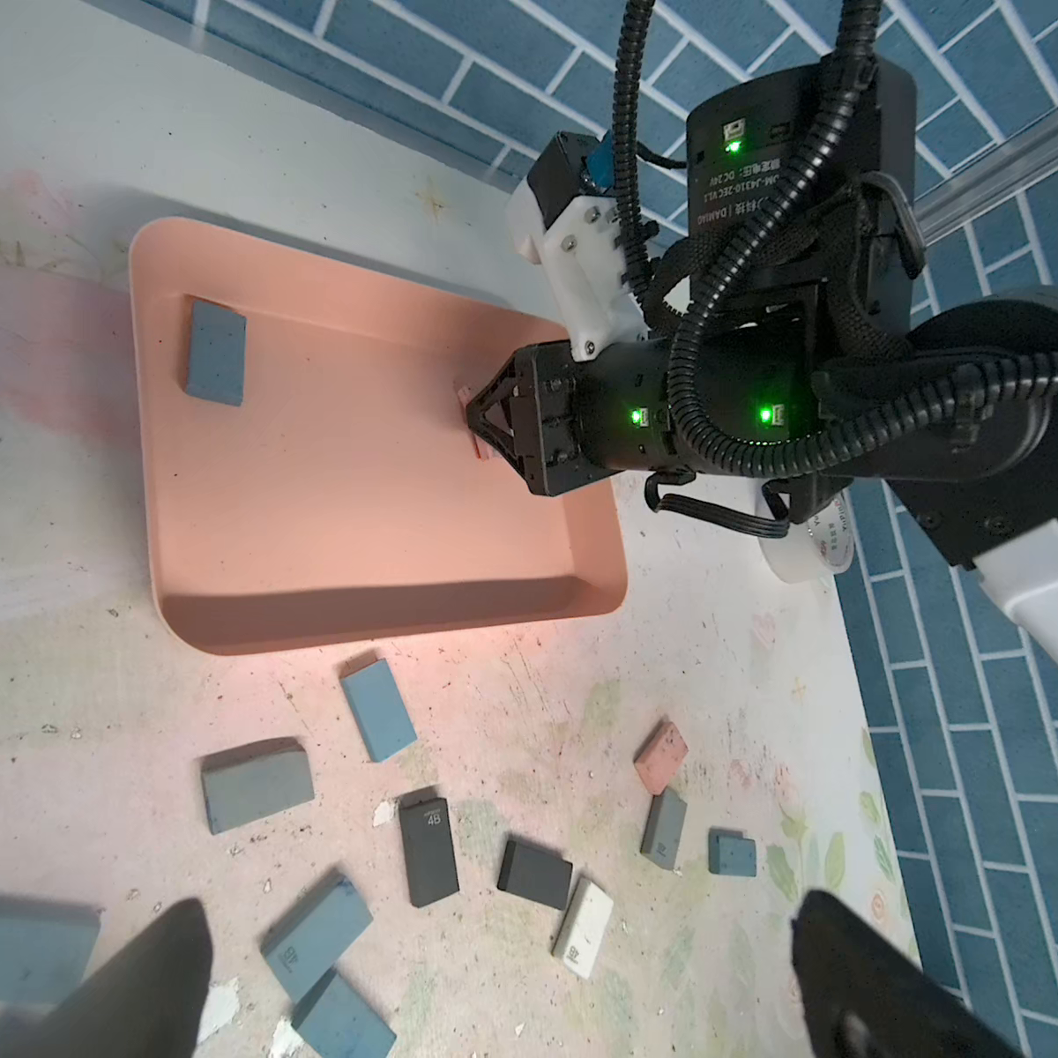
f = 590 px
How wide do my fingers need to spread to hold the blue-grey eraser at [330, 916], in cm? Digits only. 2.9
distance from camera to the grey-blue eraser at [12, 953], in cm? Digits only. 21.0
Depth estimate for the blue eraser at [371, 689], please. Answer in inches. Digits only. 12.0
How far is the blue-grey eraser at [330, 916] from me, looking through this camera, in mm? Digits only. 271
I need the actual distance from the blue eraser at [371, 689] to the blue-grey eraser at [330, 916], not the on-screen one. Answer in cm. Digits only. 9.7
